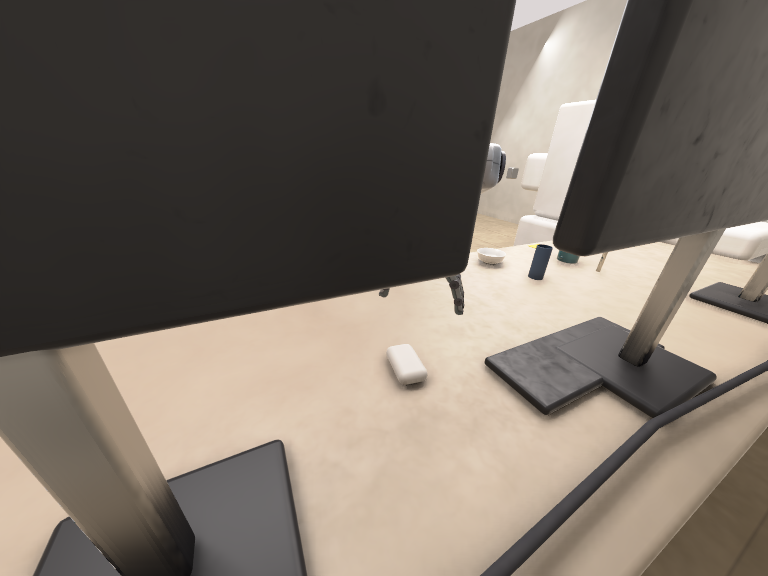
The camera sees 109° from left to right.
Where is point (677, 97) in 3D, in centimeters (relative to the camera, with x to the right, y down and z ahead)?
(28.1, -18.2, 26.4)

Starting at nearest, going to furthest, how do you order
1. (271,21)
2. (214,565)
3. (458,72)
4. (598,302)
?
(271,21), (458,72), (214,565), (598,302)

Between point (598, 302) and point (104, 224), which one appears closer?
point (104, 224)

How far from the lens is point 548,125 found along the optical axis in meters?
4.621

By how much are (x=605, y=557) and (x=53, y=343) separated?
571 millimetres

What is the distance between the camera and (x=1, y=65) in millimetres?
109

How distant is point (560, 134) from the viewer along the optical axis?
210.4 cm

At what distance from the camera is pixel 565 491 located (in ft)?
1.312

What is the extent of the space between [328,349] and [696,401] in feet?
2.405

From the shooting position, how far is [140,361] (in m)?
0.603

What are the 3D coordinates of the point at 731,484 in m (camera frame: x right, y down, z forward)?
(1.430, 0.809, 1.136)

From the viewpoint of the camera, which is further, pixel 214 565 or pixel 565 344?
pixel 565 344

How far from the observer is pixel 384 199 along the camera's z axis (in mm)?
205

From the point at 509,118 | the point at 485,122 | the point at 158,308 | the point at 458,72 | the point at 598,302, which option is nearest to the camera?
the point at 158,308

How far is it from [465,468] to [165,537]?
1.216 feet

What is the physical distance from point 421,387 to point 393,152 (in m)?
0.484

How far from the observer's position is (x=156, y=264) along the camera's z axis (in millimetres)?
159

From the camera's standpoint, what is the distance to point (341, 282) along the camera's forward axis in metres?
0.218

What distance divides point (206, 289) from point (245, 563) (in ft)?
1.064

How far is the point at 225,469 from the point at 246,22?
1.584ft

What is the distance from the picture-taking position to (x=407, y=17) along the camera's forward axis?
16.4 centimetres

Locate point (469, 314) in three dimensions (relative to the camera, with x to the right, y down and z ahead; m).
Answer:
(0.259, 0.080, 0.836)

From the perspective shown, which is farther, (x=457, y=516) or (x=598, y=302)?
(x=598, y=302)
